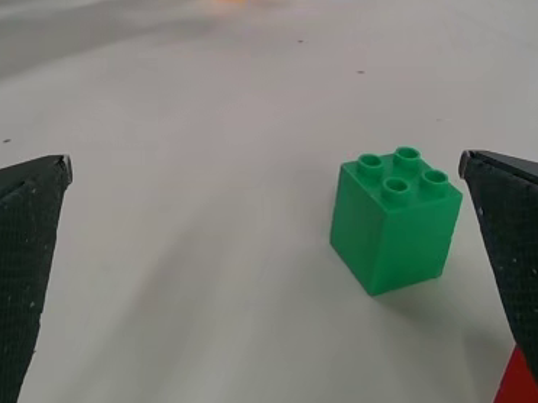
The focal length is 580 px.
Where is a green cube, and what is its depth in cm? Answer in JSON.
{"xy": [398, 206], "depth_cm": 19.6}
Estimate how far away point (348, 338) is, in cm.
19.1
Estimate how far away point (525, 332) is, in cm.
8.3
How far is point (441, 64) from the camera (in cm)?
39.5
